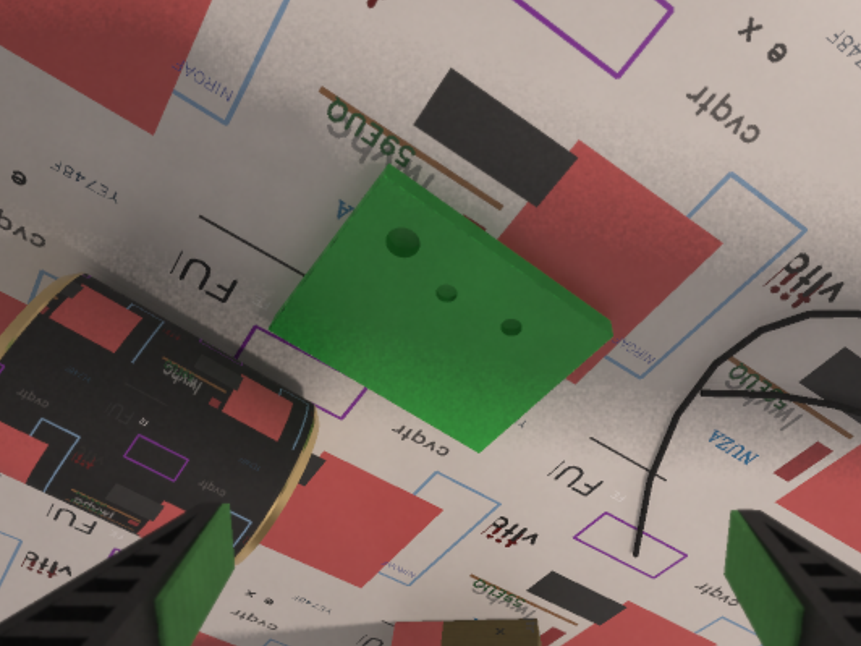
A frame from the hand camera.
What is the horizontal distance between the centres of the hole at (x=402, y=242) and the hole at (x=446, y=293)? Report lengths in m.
0.03
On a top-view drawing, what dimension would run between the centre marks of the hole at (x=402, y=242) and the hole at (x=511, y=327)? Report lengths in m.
0.05
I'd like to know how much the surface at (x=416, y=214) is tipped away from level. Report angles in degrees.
0
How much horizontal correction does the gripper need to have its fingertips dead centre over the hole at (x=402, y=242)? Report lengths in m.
0.03
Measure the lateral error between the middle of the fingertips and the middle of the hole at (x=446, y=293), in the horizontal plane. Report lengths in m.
0.03
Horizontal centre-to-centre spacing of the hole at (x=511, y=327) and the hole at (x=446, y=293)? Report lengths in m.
0.03
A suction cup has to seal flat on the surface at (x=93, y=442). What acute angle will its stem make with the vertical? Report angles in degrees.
30
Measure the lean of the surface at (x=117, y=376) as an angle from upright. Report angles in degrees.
25
